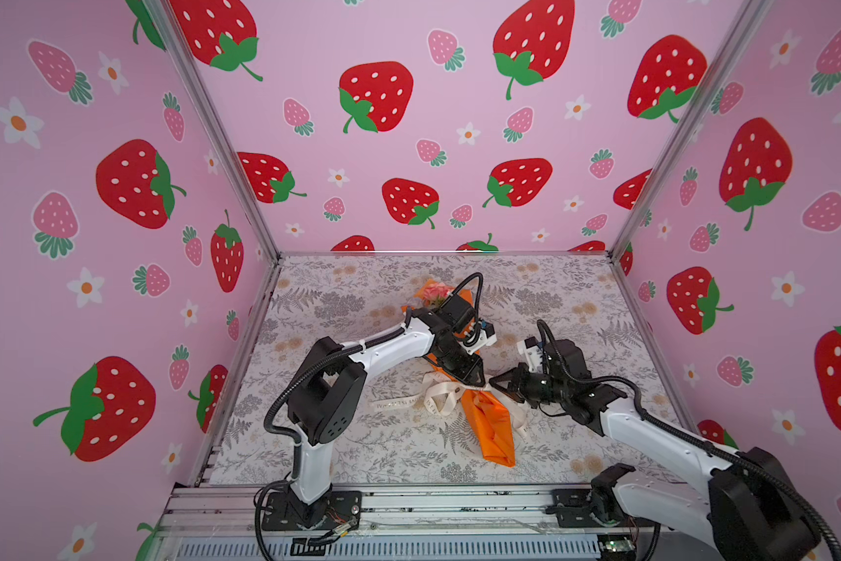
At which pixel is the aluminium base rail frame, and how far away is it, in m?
(202, 522), 0.743 m
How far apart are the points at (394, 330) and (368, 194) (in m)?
0.631
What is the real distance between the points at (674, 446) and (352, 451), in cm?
63.5
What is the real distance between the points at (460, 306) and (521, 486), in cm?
42.5
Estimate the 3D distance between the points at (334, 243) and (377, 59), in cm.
59.5
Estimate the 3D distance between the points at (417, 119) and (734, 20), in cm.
71.3
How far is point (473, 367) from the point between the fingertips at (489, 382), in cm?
9.7
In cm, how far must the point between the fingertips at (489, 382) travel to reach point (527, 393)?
10.8
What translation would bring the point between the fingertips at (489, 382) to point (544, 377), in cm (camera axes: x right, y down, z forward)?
9.5, -3.5, -9.6
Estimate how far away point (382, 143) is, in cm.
96.3
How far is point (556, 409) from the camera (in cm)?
89.9
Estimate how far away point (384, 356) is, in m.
0.562
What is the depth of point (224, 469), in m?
0.808
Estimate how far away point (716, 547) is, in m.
0.453
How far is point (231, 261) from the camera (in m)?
1.021
